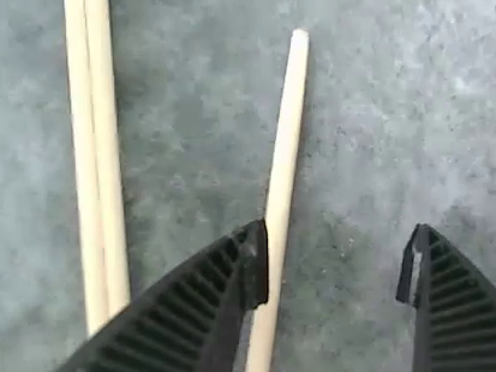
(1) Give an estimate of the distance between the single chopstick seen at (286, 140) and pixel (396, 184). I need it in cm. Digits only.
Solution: 3.1
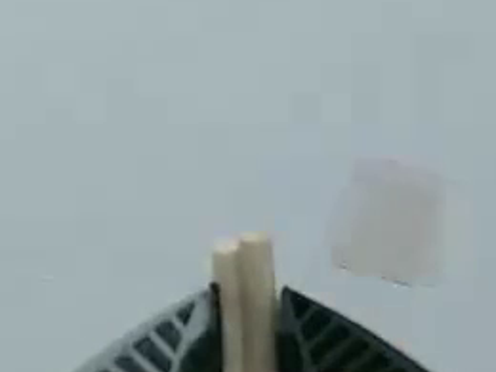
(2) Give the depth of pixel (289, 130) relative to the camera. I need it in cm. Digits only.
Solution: 42.4
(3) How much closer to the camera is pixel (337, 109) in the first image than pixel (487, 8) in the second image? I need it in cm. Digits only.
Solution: 30.2
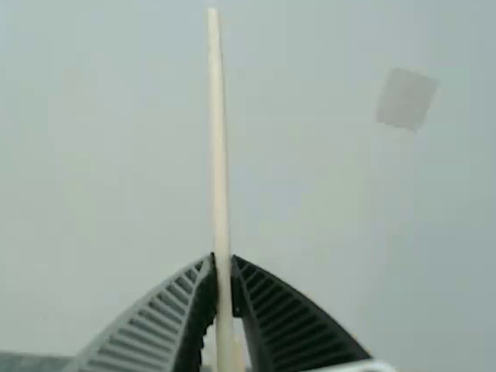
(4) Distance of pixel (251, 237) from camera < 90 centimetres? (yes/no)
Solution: yes
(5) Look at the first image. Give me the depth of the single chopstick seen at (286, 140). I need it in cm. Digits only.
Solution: 13.9
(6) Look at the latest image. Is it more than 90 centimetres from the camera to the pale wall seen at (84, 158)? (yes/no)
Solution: no
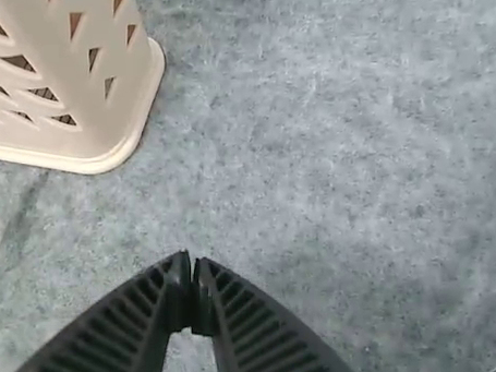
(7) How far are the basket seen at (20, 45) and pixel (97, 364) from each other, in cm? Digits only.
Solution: 9.5
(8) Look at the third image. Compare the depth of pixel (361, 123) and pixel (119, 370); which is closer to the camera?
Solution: pixel (119, 370)
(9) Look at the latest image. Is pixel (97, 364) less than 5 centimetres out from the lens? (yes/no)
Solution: no
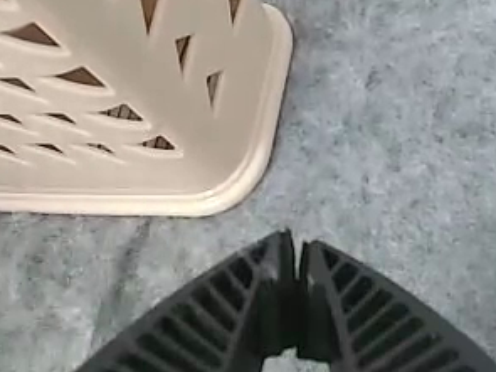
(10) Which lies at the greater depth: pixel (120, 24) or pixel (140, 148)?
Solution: pixel (140, 148)
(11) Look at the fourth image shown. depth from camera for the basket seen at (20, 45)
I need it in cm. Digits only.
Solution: 13.8
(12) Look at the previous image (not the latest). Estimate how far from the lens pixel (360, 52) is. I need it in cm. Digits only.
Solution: 21.5
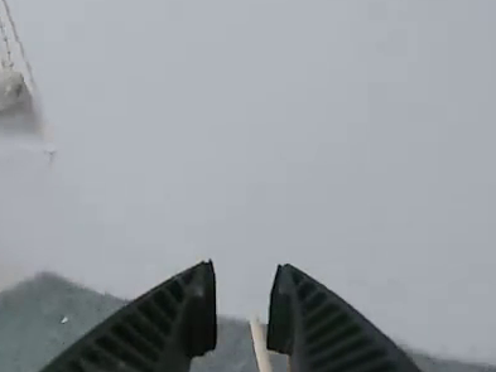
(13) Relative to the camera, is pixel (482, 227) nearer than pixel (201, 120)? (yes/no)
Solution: yes
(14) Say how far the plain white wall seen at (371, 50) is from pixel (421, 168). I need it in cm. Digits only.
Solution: 10.4
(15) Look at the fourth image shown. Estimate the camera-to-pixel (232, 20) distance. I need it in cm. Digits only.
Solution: 23.0
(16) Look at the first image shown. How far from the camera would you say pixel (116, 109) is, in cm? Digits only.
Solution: 14.7
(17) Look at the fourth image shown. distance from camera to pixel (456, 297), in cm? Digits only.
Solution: 16.8
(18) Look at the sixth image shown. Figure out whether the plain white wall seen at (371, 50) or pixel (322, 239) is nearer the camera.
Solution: plain white wall seen at (371, 50)
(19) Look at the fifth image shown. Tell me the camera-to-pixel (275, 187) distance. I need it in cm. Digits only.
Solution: 21.3
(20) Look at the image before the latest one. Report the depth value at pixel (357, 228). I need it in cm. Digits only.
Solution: 19.7
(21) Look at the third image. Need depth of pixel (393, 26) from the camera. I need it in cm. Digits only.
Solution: 39.2
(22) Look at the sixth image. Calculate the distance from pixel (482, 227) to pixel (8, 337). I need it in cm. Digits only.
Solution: 49.6
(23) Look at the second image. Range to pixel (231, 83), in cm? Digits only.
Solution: 42.0
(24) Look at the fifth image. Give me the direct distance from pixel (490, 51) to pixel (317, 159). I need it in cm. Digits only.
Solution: 5.7
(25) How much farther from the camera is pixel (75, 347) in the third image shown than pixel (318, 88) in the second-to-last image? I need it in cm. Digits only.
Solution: 27.5
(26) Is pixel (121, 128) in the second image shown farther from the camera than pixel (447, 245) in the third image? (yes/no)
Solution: no
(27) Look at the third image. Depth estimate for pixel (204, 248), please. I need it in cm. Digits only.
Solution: 46.5
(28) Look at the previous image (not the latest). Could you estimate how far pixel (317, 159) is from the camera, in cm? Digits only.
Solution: 21.1
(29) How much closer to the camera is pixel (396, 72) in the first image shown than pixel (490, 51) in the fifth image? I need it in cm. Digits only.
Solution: 6.5
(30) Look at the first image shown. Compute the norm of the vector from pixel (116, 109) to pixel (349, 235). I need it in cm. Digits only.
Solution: 7.0
